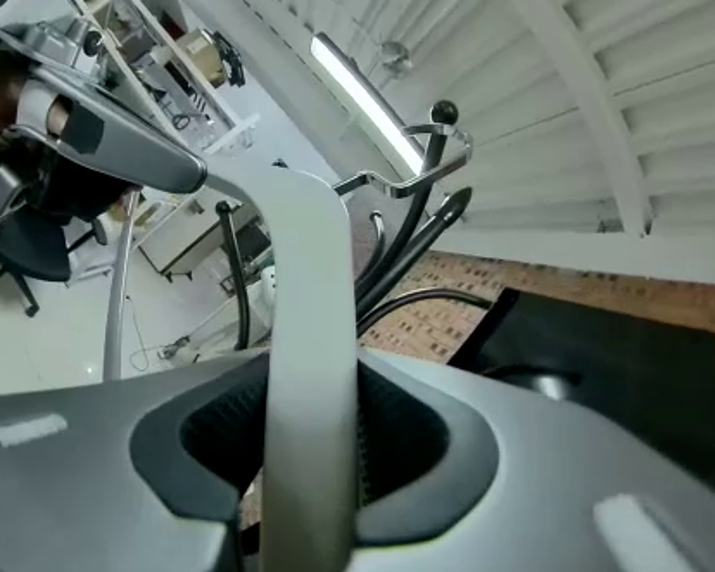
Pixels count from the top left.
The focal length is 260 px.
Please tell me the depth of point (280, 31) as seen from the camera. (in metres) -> 1.645 m.
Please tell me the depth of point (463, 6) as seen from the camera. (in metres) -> 0.756 m.
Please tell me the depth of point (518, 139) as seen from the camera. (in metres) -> 1.224 m.
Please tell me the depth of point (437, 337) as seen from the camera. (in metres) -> 1.449 m.
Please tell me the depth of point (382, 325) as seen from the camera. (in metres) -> 1.868 m.
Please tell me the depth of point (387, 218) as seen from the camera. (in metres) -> 2.514 m.
